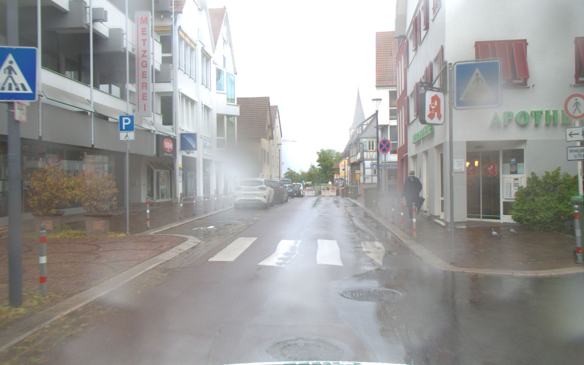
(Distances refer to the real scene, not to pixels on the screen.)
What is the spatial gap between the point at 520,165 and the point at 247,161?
35340mm

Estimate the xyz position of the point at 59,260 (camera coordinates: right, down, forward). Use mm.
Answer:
(-4416, 1426, 9124)

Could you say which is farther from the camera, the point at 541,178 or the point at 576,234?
the point at 541,178

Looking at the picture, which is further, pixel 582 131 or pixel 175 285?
pixel 582 131

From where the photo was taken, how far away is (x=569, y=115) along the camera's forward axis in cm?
1149

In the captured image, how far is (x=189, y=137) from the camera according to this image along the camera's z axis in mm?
29849

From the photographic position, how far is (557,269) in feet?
25.5

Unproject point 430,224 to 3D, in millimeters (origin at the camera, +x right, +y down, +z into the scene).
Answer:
(4287, 1364, 15714)

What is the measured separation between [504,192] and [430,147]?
346cm

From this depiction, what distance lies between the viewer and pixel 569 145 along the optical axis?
11453mm

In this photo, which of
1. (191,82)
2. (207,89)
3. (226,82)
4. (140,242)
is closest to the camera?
(140,242)

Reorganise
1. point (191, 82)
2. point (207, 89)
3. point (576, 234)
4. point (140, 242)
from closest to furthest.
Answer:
point (576, 234)
point (140, 242)
point (191, 82)
point (207, 89)

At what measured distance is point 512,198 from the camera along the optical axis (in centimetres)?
1453

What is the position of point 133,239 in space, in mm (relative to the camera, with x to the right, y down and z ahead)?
(-4039, 1413, 12129)

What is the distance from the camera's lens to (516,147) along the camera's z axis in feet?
47.4

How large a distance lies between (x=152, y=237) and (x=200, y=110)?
74.5 ft

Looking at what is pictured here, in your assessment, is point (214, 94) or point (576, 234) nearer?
point (576, 234)

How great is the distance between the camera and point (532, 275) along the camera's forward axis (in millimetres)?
7576

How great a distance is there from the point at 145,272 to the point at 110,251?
2575 mm

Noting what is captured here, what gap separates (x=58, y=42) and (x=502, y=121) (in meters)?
12.0

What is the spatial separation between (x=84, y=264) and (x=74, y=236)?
4184 mm

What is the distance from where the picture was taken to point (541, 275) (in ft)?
25.7

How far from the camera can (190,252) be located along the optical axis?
33.9ft
